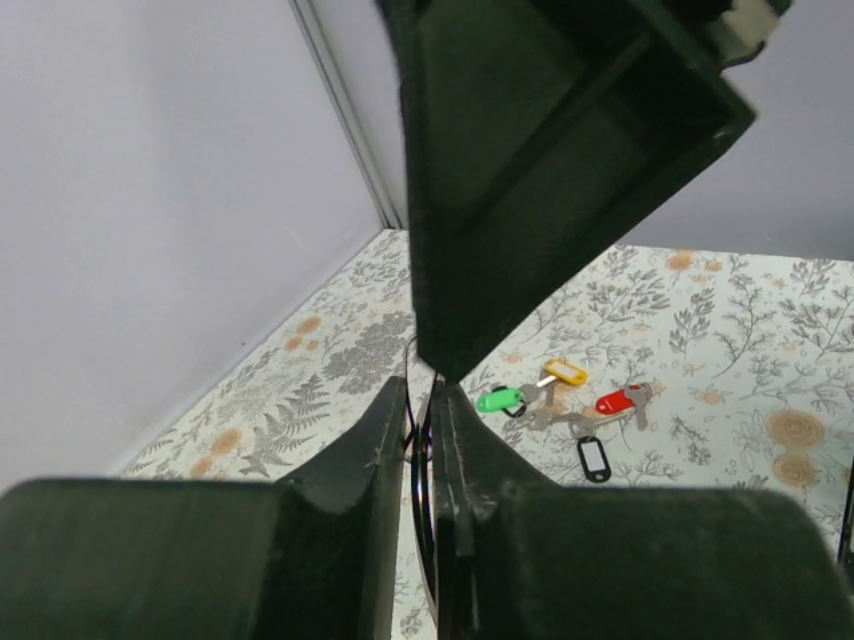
State whether the yellow-tagged key located at (570, 374) appears left or right of the gripper.
Answer: From what I can see, right.
How far does the hand have to reach forward to get level with the red key located at (611, 403)? Use inches. Round it.
Answer: That'd be 7 in.
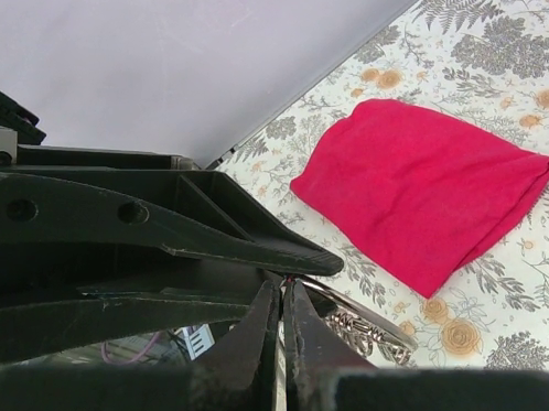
State whether the magenta cloth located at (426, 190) appears left or right of the gripper.
Answer: From what I can see, right.
How far does the hand have to reach forward to get level with the magenta cloth? Use inches. Round it.
Answer: That'd be 12 in.
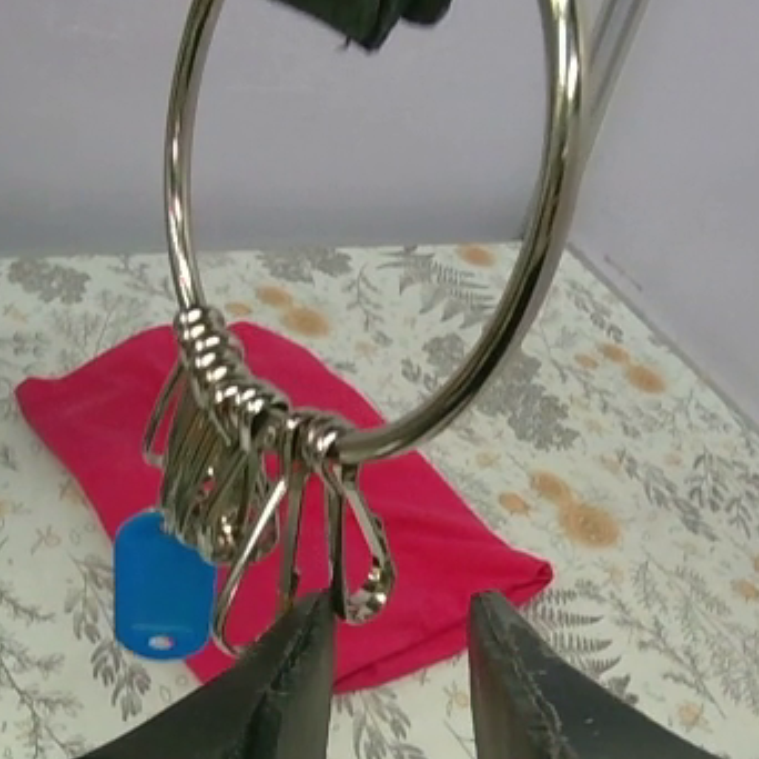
State whether the blue tag appears left or right of the gripper.
Answer: From what I can see, left.
How far does the hand have to reach forward to get level with the blue tag? Use inches. Round it.
Answer: That'd be 1 in.
